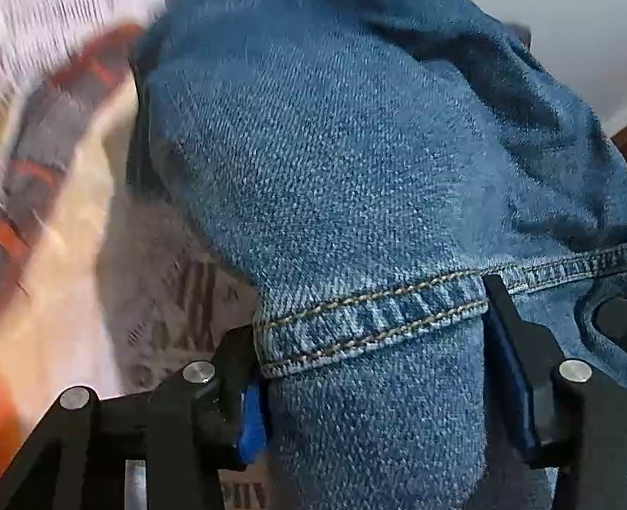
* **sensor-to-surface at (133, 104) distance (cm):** 30.2
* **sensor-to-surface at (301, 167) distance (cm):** 10.1
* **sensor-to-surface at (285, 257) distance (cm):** 9.4
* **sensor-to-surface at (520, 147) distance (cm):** 15.3
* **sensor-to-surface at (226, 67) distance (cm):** 11.7
